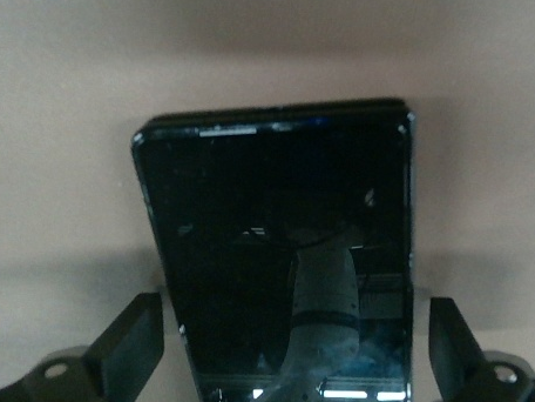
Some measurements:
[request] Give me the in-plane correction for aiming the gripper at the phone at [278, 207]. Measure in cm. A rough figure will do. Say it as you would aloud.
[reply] left zero centimetres / up five centimetres
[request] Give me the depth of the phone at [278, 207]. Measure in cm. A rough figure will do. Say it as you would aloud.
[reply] twelve centimetres
